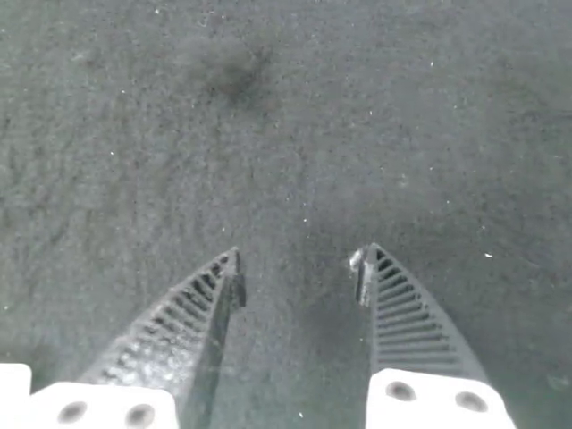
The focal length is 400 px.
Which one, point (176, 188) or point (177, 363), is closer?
point (177, 363)

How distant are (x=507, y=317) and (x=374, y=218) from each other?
5.7cm

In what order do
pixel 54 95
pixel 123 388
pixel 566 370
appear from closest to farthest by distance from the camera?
1. pixel 123 388
2. pixel 566 370
3. pixel 54 95

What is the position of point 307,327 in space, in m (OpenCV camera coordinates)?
(0.009, 0.043, 0.148)

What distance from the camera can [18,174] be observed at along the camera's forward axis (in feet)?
0.568

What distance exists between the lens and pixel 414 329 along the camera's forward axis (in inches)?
3.86

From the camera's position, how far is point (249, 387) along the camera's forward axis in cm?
14.6

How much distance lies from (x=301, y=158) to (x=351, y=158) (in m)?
0.020

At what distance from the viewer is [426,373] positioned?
0.281 ft

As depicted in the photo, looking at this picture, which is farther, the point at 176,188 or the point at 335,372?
the point at 176,188

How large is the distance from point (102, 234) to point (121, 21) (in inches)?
3.87

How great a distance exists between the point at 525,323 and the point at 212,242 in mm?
117

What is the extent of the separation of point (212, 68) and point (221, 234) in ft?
0.239

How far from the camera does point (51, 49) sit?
0.186 meters

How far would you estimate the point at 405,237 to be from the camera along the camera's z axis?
0.152 m

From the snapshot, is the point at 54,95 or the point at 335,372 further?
the point at 54,95

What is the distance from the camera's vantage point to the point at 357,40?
17.2 cm

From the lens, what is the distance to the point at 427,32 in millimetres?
169

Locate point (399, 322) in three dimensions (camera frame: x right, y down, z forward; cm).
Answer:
(2.9, 2.8, 10.1)

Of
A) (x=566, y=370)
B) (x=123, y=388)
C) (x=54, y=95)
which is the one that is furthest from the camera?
(x=54, y=95)

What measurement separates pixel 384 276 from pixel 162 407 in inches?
2.78

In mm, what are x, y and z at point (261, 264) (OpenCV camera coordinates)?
(-8, 21, 155)

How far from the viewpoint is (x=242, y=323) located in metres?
0.151
